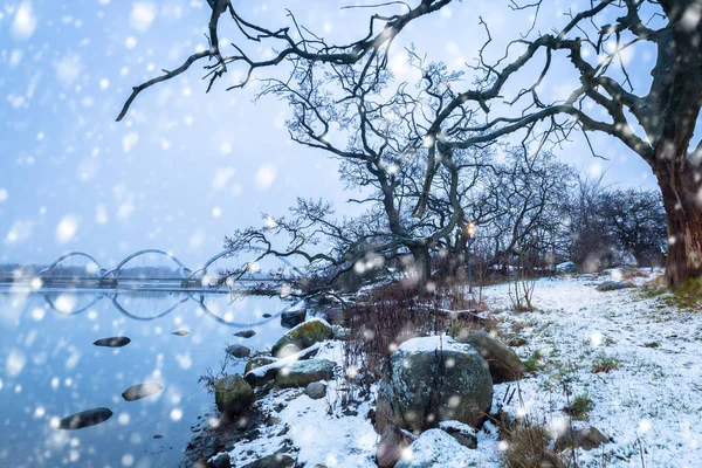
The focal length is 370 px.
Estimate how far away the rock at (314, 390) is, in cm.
580.1
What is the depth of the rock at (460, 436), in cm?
332.8
